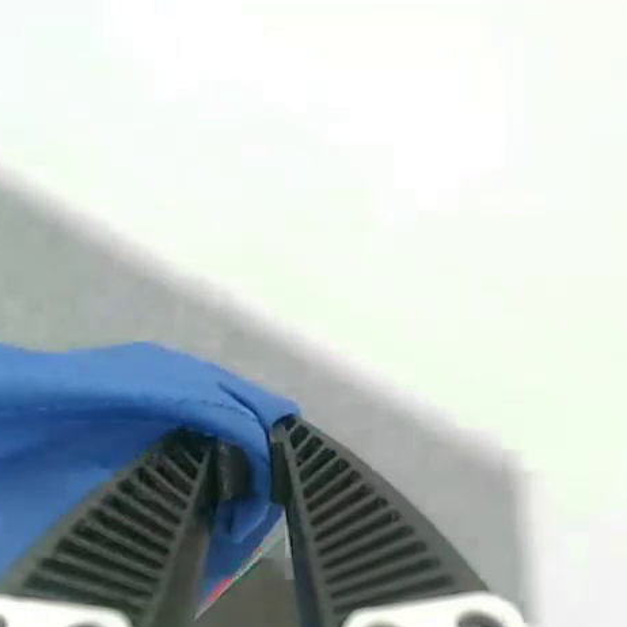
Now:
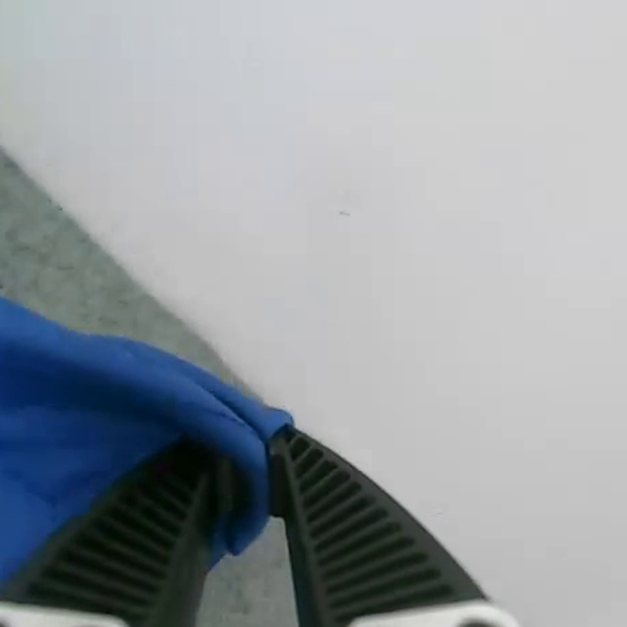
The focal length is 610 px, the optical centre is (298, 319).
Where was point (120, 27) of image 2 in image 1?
[118, 147]
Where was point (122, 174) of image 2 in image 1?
[143, 230]
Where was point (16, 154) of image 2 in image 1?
[80, 237]
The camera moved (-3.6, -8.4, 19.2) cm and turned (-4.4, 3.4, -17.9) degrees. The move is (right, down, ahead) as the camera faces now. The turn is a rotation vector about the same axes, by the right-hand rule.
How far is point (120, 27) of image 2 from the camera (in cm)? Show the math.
Same point in image 1: (118, 147)
Lens distortion: small
With the camera's turn undone = (118, 147) rotated by (4.4, -3.4, 17.9) degrees = (145, 37)
Disparity in x = 145 - 120 = 25 px
Pixels from centre = 145 - 298 = -153 px
Depth = (focal length × move right - pixels from centre × move ahead) / disparity = (610 × (-3.6) - (-153) × 19.2) / 25 = (-2196 - (-2937.6)) / 25 = 741.6 / 25 = 29.7 cm
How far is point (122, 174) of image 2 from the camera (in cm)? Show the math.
Same point in image 1: (143, 230)
Lens distortion: small
With the camera's turn undone = (143, 230) rotated by (4.4, -3.4, 17.9) degrees = (145, 130)
Disparity in y = 130 - 174 = -44 px
Pixels from centre = 130 - 319 = -189 px
Depth = (focal length × move down - pixels from centre × move ahead) / disparity = (610 × (-8.4) - (-189) × 19.2) / (-44) = (-5124 - (-3628.8)) / (-44) = -1495.2 / (-44) = 34.0 cm
